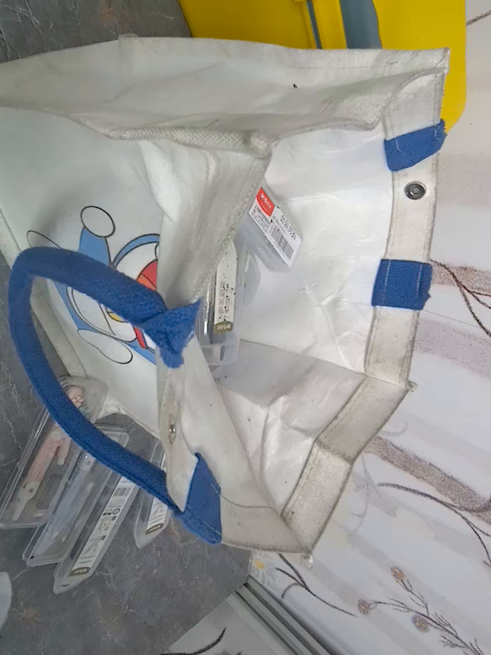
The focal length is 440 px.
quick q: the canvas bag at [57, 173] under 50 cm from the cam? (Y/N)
Y
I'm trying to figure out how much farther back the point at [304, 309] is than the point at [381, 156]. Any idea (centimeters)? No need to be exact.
9 cm
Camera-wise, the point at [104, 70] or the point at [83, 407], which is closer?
the point at [104, 70]
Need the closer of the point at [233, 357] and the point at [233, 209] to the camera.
the point at [233, 209]
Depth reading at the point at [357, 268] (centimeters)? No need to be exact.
35 cm
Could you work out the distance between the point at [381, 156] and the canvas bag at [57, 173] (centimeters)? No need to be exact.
19 cm
